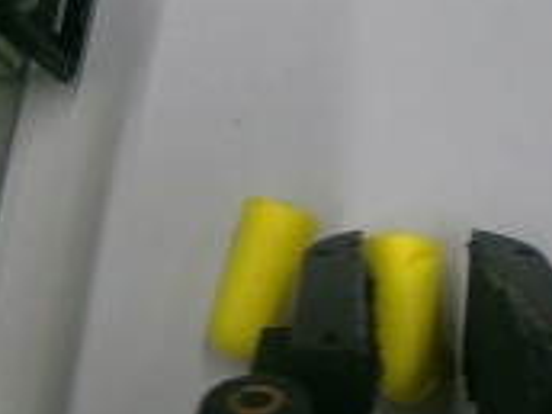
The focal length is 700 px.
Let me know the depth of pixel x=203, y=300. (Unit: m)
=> About 0.12 meters.
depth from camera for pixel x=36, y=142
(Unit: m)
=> About 0.14 meters.
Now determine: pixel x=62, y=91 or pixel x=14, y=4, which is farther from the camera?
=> Pixel x=62, y=91.
